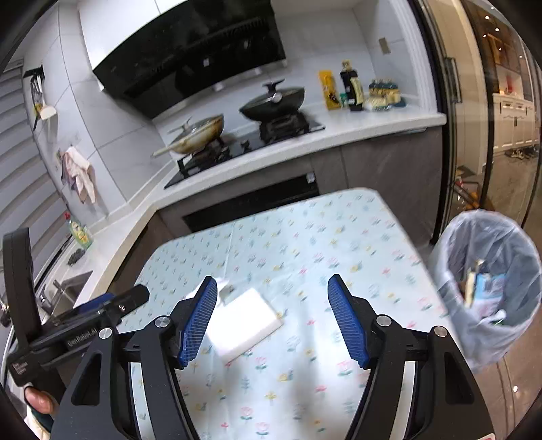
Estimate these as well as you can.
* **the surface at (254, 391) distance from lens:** 0.209 m
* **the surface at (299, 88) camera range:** 0.771 m
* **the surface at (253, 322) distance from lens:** 0.266 m
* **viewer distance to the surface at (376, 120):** 0.673 m
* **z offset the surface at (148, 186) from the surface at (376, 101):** 0.198 m
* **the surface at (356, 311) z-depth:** 0.081 m
